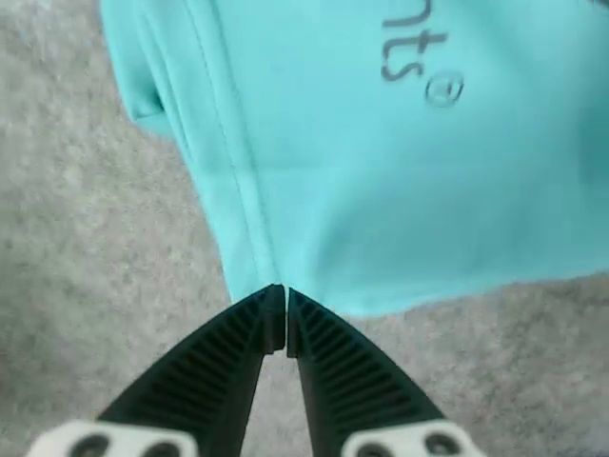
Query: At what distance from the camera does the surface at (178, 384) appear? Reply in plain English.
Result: 8.9 cm.
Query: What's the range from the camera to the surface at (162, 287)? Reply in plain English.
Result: The depth is 18.8 cm.
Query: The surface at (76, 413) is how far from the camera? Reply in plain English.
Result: It's roughly 22.5 cm from the lens.
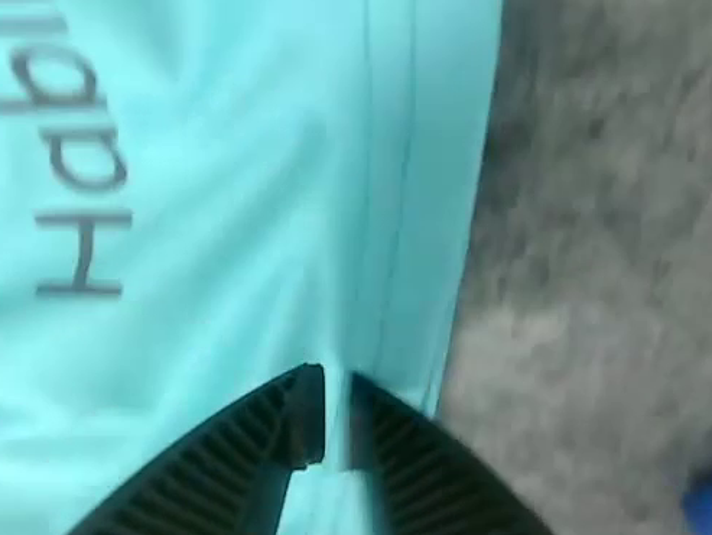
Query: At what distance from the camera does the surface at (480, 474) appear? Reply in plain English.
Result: 9.8 cm.
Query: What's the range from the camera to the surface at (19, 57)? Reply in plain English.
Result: The depth is 10.7 cm.
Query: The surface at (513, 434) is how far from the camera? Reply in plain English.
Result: It's roughly 14.9 cm from the lens.
